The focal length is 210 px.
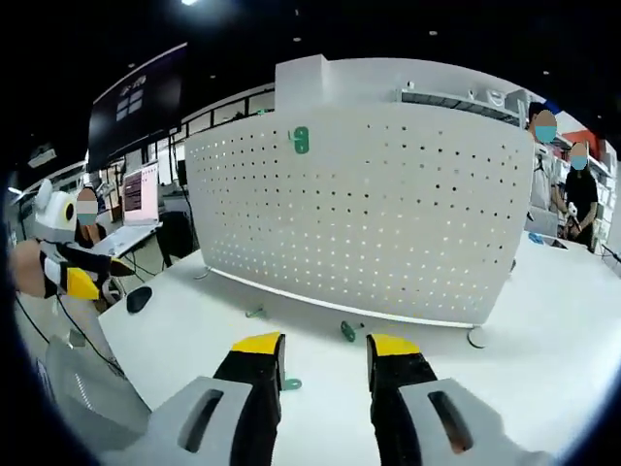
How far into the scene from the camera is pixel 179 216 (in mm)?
2182

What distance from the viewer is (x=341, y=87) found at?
2.29 metres

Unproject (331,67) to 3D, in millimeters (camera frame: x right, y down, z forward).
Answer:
(115, -2467, 2199)

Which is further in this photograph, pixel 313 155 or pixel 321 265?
pixel 321 265

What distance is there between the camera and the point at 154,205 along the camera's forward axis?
55.9 centimetres

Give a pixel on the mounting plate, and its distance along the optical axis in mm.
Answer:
(388, 214), 292 mm

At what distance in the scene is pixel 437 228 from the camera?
0.888 ft

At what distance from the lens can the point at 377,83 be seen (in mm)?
2109

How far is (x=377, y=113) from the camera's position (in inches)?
9.42

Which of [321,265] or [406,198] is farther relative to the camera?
[321,265]

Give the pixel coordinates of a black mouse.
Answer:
(139, 298)

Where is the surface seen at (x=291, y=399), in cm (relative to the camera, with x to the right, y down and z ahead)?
(-4.4, 22.2, 21.6)

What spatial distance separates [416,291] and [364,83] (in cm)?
290.6

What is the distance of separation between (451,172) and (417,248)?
0.415ft

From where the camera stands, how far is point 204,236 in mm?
482

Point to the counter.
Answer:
[543,369]

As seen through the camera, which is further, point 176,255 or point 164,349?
point 176,255

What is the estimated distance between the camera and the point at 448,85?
1.77 metres

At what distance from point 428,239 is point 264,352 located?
0.28 m

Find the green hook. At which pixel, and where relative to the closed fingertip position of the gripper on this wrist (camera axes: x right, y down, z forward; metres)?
[300, 140], offset (-0.047, -0.209, 0.167)

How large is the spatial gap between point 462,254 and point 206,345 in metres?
0.46
